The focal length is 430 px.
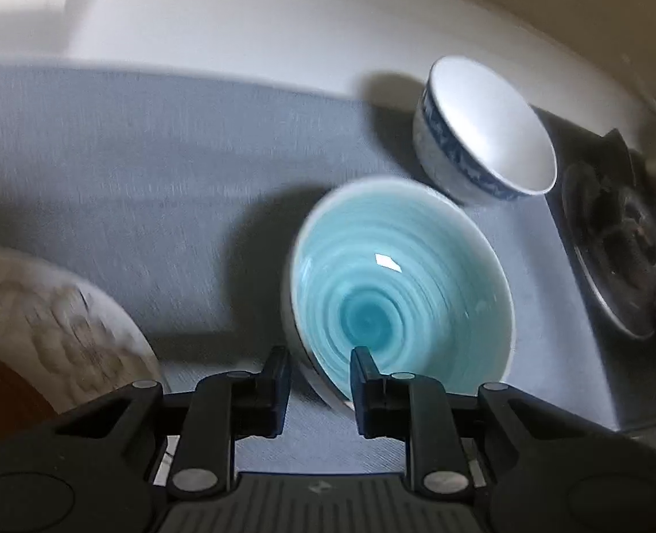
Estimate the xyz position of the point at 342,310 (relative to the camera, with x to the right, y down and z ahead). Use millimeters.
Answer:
(7, 21, 204)

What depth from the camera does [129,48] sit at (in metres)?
0.23

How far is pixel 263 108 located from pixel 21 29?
159mm

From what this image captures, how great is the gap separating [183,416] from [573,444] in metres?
0.08

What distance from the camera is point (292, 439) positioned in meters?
0.18

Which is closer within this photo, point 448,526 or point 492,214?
point 448,526

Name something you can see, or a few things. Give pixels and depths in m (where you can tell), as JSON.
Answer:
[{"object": "pale patterned plate", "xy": [66, 323]}, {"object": "grey mat", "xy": [107, 168], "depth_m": 0.189}, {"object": "turquoise bowl", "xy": [396, 292], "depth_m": 0.214}]

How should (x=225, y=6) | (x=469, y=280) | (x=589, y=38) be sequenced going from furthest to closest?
(x=589, y=38), (x=225, y=6), (x=469, y=280)

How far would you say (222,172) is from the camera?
218mm

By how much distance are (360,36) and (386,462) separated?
0.32 meters

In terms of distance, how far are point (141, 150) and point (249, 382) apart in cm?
15.4

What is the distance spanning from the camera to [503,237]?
0.29 meters

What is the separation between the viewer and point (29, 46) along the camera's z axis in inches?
7.01

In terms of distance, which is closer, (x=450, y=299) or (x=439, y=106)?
(x=450, y=299)

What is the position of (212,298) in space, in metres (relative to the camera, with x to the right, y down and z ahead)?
(-0.053, 0.015, 0.193)

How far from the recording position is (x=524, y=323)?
0.890 feet

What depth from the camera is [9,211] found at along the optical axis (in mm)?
158

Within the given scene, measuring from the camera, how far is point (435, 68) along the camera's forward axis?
25.4cm
